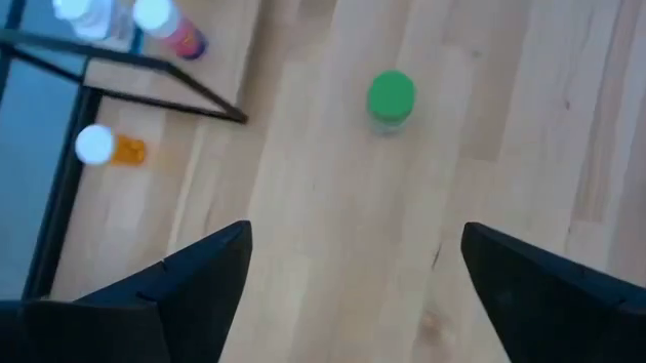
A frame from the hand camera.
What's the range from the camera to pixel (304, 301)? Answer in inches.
16.0

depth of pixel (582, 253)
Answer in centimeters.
37.3

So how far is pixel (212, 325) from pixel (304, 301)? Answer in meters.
0.345

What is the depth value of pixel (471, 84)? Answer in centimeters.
40.1

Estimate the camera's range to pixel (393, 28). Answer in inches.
16.4

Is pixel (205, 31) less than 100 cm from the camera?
Yep

